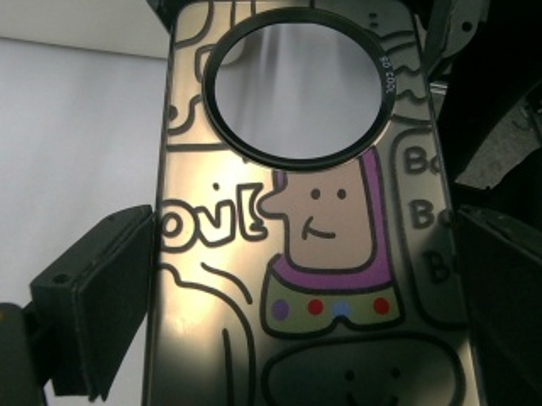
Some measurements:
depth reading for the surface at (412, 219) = 9.0 cm
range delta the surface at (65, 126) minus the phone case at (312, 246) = 15.3 cm
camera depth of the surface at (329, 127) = 9.7 cm
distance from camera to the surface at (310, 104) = 10.0 cm
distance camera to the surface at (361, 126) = 9.8 cm
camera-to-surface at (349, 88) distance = 10.2 cm
